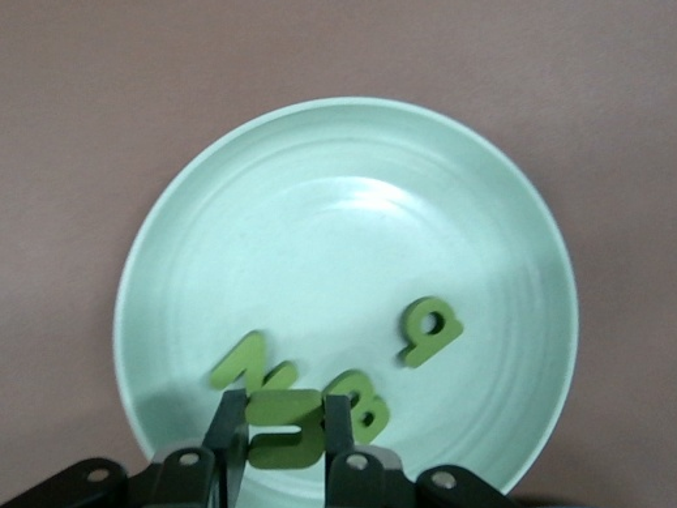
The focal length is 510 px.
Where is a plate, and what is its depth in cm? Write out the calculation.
Location: (334, 213)
Opposite edges: (126, 263), (577, 308)
Size in the image = √((577 - 126)² + (308 - 263)²) = 453 px
Real size ≈ 19.2 cm
Distance from the camera = focal length × real size / size in the image = 510 × 19.2 / 453 = 21.6 cm
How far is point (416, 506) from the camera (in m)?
0.109
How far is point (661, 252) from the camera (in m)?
0.256
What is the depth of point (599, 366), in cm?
25.5
